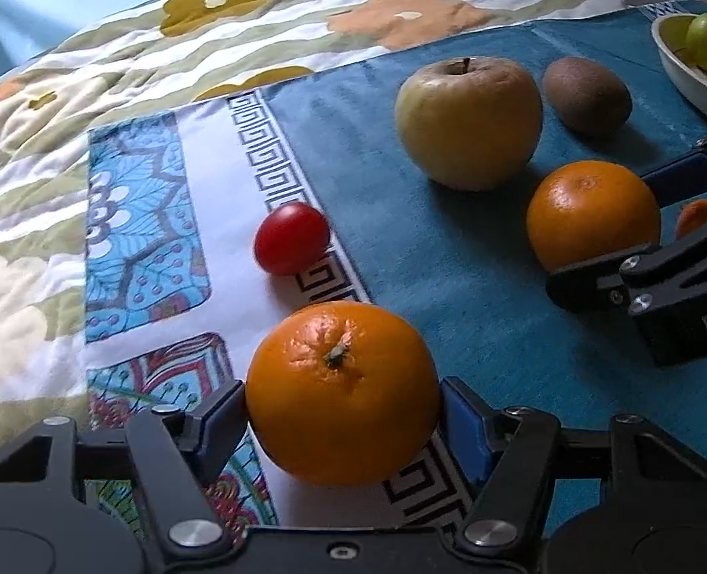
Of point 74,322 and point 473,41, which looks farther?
point 74,322

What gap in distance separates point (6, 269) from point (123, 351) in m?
0.475

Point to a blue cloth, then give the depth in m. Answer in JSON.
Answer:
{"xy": [420, 227], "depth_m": 0.232}

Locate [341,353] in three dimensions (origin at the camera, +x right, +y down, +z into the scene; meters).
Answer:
(-0.003, 0.017, 0.132)

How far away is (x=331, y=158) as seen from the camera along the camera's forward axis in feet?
0.890

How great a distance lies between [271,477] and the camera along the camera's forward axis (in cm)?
16.4

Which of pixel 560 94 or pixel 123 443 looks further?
pixel 560 94

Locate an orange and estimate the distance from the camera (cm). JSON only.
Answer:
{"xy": [343, 391], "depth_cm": 12.7}

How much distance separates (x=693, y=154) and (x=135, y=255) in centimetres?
26.3

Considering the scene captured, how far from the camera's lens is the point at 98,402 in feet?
0.598

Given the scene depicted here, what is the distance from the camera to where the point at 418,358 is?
0.451ft

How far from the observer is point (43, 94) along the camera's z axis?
77.7cm

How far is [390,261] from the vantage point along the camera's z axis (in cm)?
22.0

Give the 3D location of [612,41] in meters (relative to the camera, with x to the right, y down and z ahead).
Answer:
(0.218, -0.204, 0.342)

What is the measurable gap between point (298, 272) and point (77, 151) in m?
0.639

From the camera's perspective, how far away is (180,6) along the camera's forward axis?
3.137ft

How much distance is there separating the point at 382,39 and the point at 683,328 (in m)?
0.767

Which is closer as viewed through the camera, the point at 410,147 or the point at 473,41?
the point at 410,147

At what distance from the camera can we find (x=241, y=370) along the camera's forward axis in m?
0.192
